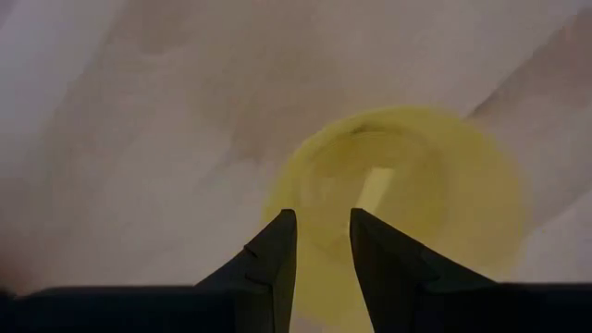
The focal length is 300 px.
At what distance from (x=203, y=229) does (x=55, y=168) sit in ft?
0.315

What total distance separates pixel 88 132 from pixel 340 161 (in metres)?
0.148

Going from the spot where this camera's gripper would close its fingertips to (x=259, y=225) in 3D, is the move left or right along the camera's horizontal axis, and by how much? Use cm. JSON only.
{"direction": "left", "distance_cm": 3.5}

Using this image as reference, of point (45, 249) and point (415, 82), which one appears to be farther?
point (45, 249)

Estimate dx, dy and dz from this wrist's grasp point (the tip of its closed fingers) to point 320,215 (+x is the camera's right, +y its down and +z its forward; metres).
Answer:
(0.003, 0.010, 0.075)

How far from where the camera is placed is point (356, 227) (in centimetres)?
9.3

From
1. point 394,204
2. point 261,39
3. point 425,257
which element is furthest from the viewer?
point 394,204

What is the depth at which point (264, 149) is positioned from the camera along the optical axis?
0.575ft

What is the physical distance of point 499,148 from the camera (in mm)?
174

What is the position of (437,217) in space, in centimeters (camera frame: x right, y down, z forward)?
(8.6, 3.0, 18.5)

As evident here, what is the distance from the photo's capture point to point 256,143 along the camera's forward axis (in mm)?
174

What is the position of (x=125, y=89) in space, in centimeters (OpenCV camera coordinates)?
(-9.6, -4.5, 16.6)

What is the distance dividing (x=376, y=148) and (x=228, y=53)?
98 mm

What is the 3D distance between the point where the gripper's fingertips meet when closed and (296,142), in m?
0.074

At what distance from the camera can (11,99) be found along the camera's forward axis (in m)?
0.168

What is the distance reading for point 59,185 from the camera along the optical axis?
183 mm

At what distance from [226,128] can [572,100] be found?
19.5cm

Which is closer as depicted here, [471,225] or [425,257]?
[425,257]

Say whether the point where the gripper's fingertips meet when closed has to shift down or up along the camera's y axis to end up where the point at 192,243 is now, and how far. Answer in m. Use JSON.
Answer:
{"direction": "down", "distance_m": 0.029}

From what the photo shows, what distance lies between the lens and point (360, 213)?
0.331 ft

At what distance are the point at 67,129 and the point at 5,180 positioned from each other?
0.185 feet

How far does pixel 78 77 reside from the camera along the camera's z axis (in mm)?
164

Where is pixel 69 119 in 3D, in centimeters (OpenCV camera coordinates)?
(-13.2, -2.9, 17.1)

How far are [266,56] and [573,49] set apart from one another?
0.163m

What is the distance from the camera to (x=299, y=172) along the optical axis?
0.178m

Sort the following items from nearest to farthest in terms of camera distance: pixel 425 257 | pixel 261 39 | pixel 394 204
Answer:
1. pixel 425 257
2. pixel 261 39
3. pixel 394 204
